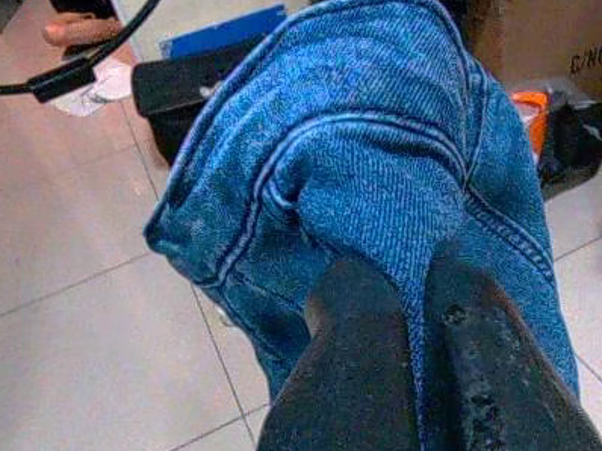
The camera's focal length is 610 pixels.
(1) is the spot at (266, 341) nearer to camera compared to the spot at (392, 147)
Write 1 for yes and 0 for no.
Solution: 0
(2) How far apart are the spot at (456, 406) and the spot at (371, 253) in real space, point to point, in millimeters?
Solution: 35
(3) Order the spot at (456, 406) and the spot at (371, 253) by distance to the camera: which is closest?
Solution: spot at (456, 406)
